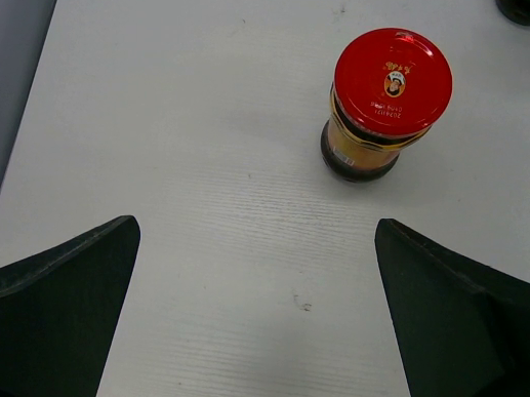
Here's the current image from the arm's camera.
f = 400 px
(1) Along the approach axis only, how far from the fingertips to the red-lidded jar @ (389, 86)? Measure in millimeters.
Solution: 95
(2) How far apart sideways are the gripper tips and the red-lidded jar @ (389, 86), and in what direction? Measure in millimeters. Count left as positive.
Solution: -69
